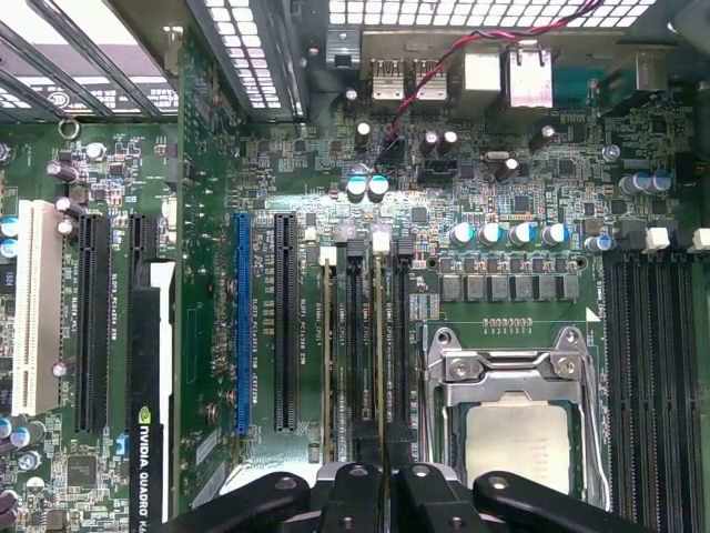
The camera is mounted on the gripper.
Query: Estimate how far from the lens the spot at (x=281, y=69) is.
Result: ~152 millimetres
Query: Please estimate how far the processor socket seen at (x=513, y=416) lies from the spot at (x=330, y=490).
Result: ~107 millimetres
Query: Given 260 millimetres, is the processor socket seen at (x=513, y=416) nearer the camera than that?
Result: Yes
